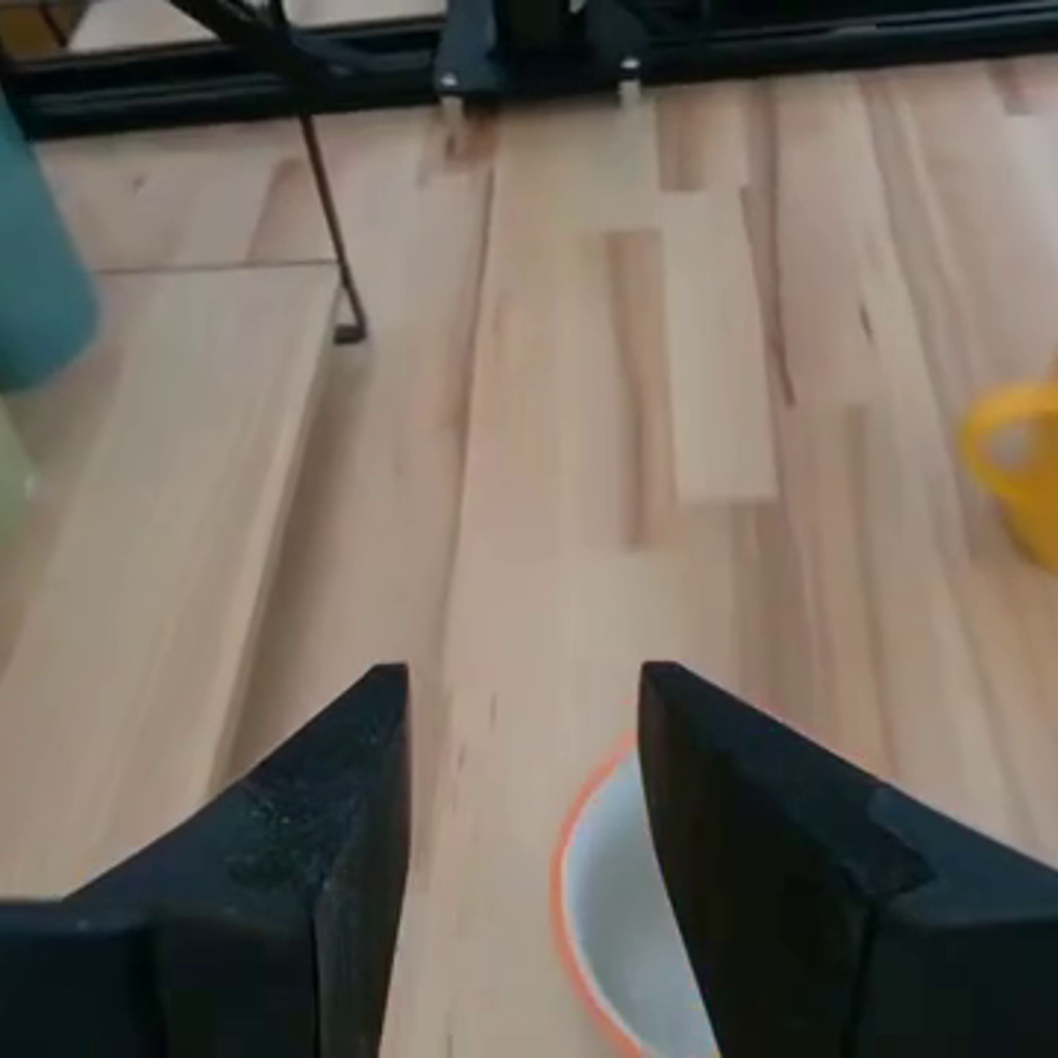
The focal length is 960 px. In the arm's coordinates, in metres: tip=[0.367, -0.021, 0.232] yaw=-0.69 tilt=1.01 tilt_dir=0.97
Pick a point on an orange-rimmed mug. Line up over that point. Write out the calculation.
Orange-rimmed mug: at (606, 912)
Going straight down, the gripper lands at: (589, 1049)
Gap right in the picture ≈ 0.009 m
Gap up in the picture ≈ 0.041 m
Picture right, in the arm's axes = (cos(yaw), sin(yaw)) = (cos(-0.69), sin(-0.69)) = (0.771, -0.637)
Picture up, in the arm's axes = (-sin(yaw), cos(yaw)) = (0.637, 0.771)
Move = gap right * picture right + gap up * picture up = 0.009 * (0.771, -0.637) + 0.041 * (0.637, 0.771) = (0.033, 0.026) m
New position = tip + move = (0.367, -0.021) + (0.033, 0.026) = (0.400, 0.005) m
Distance to move = sqrt(0.033^2 + 0.026^2) = 0.042 m
Lined up already (within 0.02 m)? 0.042 >= 0.02, so no
